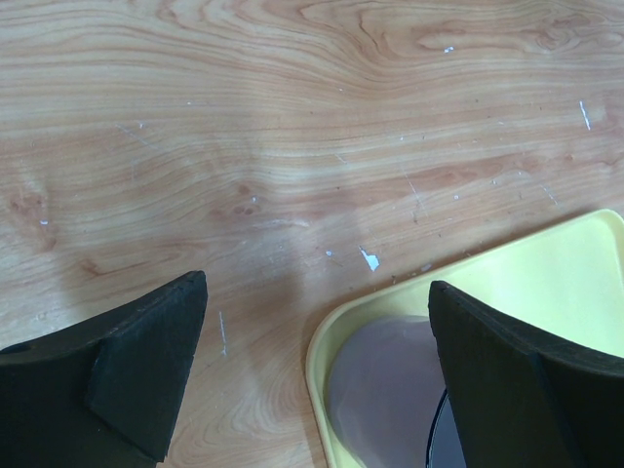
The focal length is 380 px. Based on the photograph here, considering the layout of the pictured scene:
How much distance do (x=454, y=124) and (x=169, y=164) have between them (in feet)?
0.62

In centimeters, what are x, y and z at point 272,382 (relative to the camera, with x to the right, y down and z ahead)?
(-2.4, 7.5, 19.7)

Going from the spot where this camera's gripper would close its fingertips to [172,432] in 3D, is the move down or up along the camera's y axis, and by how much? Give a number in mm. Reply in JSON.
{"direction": "down", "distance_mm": 43}

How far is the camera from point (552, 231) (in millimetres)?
292

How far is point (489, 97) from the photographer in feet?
0.91

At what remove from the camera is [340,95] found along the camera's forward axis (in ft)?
0.73

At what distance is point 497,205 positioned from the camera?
0.28m

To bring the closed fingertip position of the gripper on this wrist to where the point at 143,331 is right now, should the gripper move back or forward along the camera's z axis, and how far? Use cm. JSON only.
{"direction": "back", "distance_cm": 5.3}

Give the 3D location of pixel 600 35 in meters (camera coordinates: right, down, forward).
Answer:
(0.257, -0.184, 0.343)

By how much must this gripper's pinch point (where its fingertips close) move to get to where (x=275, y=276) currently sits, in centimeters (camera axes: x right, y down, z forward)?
(-2.2, 0.2, 5.2)

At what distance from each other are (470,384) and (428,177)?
0.543 feet

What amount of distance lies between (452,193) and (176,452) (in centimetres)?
21.9

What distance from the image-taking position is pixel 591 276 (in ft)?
1.02

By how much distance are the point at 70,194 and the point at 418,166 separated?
0.19 metres

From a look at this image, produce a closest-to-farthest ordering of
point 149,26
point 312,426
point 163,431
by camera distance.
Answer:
point 163,431, point 149,26, point 312,426

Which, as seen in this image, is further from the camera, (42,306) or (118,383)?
(42,306)

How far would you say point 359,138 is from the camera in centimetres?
22.7

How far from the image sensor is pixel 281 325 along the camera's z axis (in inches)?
7.91

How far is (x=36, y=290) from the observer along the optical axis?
15.6 cm

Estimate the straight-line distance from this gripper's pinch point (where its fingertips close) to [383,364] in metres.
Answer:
0.06

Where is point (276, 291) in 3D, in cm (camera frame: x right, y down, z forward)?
(-2.2, 2.8, 20.1)

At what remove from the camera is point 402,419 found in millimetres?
147

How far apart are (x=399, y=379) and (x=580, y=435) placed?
10.0 cm

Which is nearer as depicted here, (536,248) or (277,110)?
(277,110)

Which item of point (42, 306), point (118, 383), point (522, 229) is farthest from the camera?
point (522, 229)

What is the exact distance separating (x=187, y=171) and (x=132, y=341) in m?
0.11

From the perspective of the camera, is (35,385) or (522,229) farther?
(522,229)
